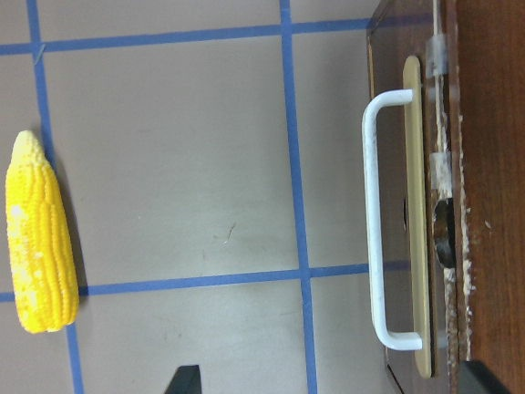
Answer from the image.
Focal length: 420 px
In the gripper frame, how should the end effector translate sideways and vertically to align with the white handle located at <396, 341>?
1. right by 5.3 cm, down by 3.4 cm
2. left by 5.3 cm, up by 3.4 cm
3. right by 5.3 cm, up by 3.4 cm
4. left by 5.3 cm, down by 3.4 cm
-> 1.
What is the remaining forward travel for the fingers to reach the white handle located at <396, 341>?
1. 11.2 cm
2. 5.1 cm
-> 1.
